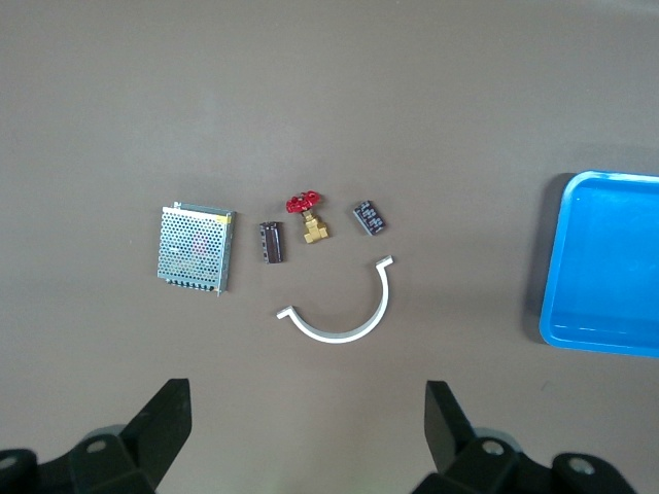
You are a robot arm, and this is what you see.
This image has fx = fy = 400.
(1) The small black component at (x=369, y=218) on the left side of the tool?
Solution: No.
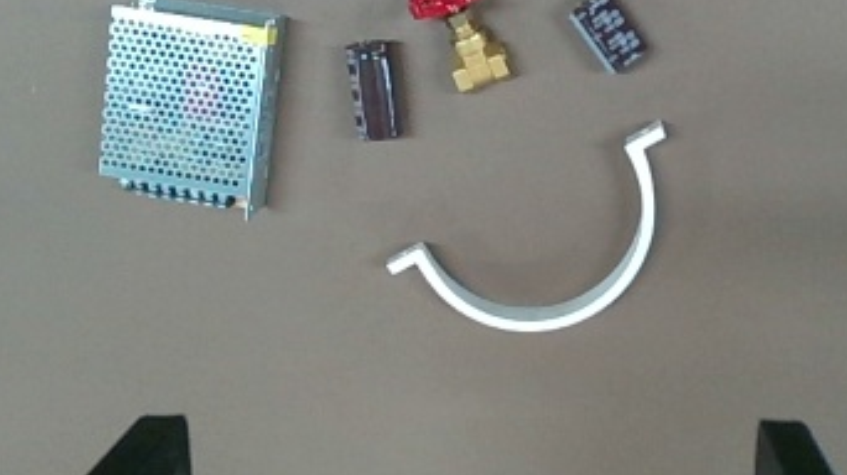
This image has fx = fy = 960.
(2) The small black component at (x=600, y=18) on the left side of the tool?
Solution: No.
